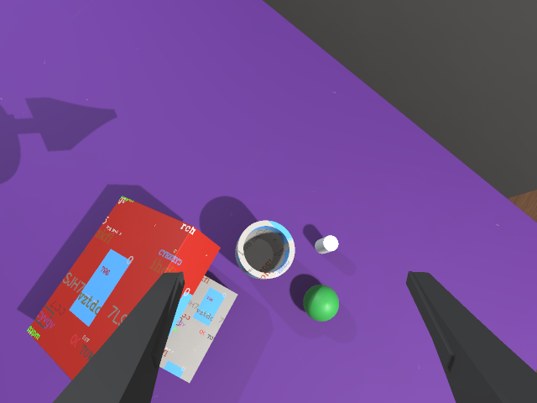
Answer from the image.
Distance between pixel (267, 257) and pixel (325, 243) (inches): 2.3 inches
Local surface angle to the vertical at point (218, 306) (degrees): 90°
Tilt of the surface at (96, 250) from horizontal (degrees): 39°
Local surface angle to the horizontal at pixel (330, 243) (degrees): 0°
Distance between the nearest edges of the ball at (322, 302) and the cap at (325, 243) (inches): 1.2 inches
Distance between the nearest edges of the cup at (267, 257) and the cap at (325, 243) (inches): 1.5 inches
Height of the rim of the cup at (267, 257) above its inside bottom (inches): 2.0 inches
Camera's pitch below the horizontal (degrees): 73°
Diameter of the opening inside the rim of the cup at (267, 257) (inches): 1.5 inches
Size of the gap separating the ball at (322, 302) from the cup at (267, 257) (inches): 1.4 inches
